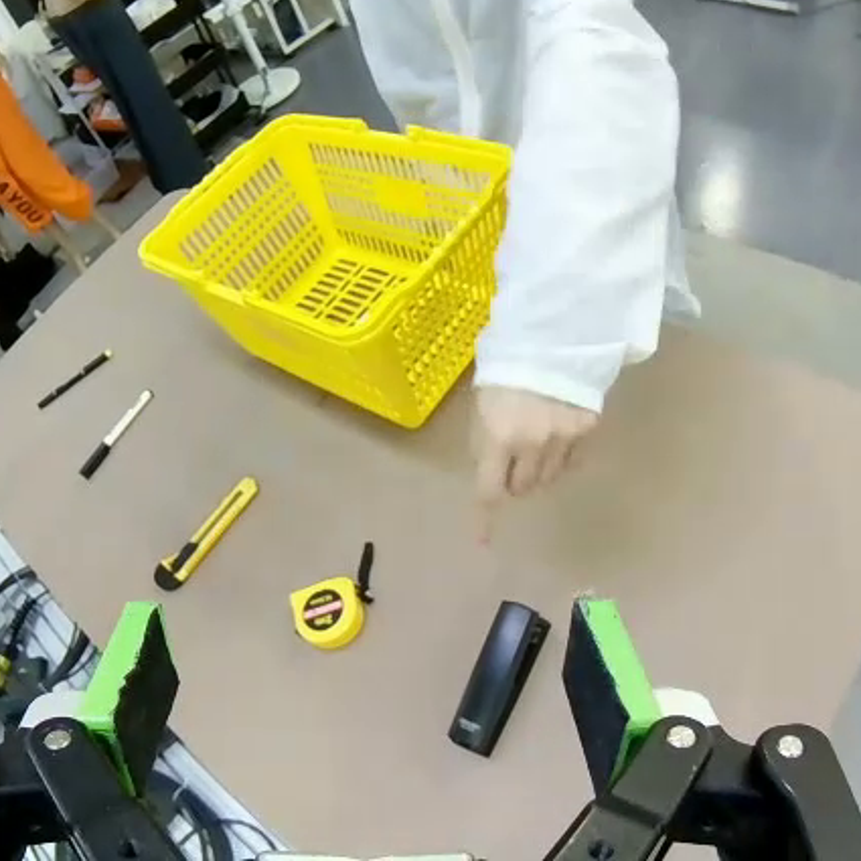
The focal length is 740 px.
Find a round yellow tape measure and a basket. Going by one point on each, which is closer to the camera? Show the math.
Round yellow tape measure: pixel (331, 606), depth ≈ 61.7 cm
Basket: pixel (335, 244), depth ≈ 92.6 cm
Comparison: 61.7 < 92.6
Answer: round yellow tape measure
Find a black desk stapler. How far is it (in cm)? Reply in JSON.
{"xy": [515, 637], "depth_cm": 52.1}
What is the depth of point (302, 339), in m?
0.659
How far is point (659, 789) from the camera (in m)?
0.085
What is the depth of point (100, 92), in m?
3.237
